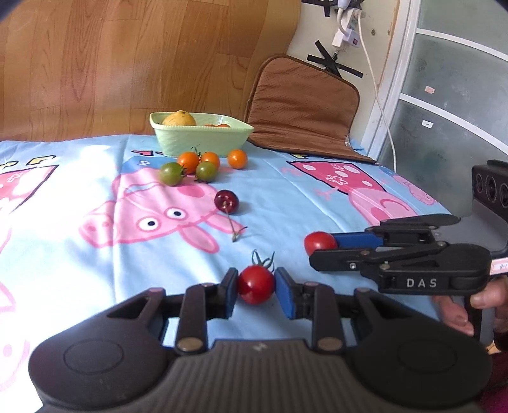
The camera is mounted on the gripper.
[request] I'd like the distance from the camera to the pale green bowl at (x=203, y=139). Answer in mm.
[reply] 346mm.
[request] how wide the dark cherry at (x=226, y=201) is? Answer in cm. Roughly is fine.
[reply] 3cm.
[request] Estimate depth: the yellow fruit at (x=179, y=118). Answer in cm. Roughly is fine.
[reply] 37cm.
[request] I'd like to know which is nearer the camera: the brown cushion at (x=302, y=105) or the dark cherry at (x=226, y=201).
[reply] The dark cherry.
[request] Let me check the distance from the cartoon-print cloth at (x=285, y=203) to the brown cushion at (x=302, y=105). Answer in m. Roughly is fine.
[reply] 0.43m.
